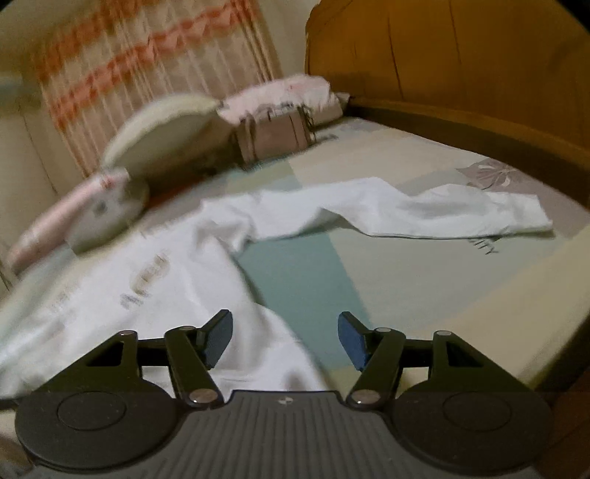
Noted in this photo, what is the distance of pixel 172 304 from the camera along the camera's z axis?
0.32 metres

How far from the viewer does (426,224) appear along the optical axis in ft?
0.85

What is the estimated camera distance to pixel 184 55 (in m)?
1.91

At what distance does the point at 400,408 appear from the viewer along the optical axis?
5.1 centimetres

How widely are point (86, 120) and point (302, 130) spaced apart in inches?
104.30

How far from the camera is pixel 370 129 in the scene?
699mm

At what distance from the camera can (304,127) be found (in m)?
0.68

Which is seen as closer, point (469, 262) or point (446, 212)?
point (469, 262)

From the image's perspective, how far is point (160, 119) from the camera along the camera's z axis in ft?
2.14

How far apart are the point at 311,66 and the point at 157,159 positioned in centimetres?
109.6

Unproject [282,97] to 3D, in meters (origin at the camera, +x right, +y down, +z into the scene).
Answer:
(-0.006, -0.526, 0.826)

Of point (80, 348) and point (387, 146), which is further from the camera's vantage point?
point (387, 146)

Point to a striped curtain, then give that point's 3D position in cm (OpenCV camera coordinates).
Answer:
(147, 70), at (-127.8, -170.1, 190.8)

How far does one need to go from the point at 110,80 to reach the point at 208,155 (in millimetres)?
2204

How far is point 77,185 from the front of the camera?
7.656ft

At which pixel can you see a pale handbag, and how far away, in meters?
[274,136], 0.705 meters

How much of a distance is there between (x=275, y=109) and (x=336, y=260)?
0.58 m

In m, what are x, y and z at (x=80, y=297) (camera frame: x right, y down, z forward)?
(-0.427, 0.095, 0.453)

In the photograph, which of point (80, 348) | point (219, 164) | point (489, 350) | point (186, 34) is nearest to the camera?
point (489, 350)
